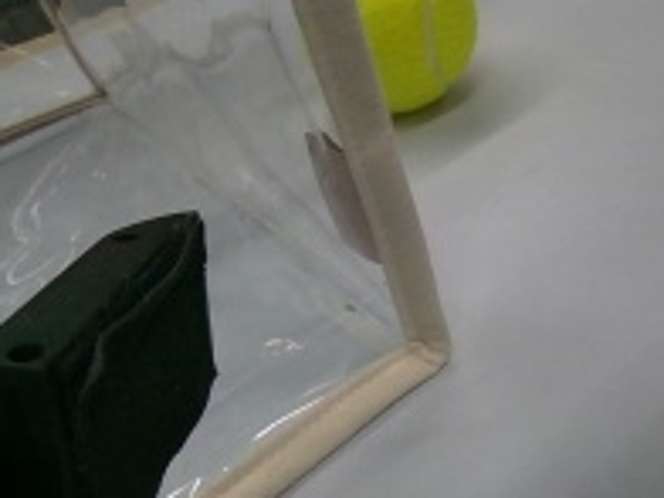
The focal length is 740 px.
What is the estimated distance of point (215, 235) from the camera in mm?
252

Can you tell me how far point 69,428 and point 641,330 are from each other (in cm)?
14.3

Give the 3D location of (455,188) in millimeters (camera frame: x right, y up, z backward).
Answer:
(41, 20, -239)

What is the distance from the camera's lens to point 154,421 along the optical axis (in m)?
0.089

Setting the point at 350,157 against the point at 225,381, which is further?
the point at 225,381

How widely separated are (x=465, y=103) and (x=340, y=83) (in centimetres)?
14.9

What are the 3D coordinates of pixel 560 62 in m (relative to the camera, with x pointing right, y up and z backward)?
(0.093, 0.076, -0.290)

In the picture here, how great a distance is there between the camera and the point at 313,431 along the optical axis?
174 millimetres

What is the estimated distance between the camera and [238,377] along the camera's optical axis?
19.7cm

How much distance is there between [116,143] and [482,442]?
219 mm

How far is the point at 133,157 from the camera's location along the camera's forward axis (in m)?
0.307

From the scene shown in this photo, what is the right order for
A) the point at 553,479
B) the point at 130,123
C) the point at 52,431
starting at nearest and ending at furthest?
the point at 52,431
the point at 553,479
the point at 130,123

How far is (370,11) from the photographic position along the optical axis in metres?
0.245

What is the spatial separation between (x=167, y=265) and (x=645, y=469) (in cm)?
10.8

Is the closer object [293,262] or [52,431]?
[52,431]

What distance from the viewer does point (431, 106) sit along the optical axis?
286mm

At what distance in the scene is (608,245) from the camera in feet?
0.658

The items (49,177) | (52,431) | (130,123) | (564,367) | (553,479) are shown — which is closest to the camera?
(52,431)

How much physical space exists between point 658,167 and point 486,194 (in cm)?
5.6

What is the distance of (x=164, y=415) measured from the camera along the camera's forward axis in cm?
9.1

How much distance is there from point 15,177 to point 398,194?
0.211 m

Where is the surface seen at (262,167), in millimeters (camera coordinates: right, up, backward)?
(-21, 26, -237)

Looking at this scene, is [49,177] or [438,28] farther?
[49,177]
